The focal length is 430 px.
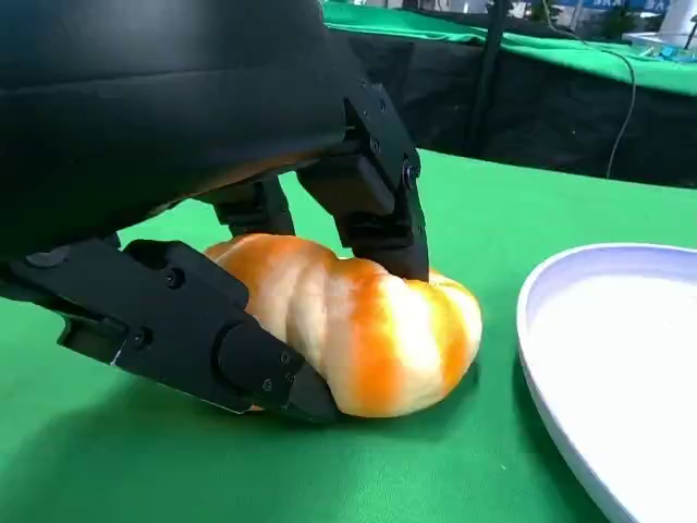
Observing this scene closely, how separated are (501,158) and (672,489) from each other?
2.386ft

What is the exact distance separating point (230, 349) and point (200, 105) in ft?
0.178

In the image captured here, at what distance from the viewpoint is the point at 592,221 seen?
0.310m

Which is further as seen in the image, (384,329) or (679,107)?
(679,107)

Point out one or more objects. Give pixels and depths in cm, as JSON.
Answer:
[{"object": "roll", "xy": [380, 331], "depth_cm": 12.2}]

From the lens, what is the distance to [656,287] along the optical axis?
0.679 feet

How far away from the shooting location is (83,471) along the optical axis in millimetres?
115

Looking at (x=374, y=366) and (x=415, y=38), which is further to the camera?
(x=415, y=38)

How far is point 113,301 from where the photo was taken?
0.077m

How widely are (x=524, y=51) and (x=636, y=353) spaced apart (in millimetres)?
655

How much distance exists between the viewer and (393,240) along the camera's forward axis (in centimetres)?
14.2

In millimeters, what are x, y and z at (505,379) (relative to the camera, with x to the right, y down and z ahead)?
(56, 43, 159)

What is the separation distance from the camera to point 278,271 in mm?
124

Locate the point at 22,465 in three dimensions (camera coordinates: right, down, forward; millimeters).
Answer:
(-90, 55, 115)

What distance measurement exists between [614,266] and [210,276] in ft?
0.625

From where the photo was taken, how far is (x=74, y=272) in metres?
0.072

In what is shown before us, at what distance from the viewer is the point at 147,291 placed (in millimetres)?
82
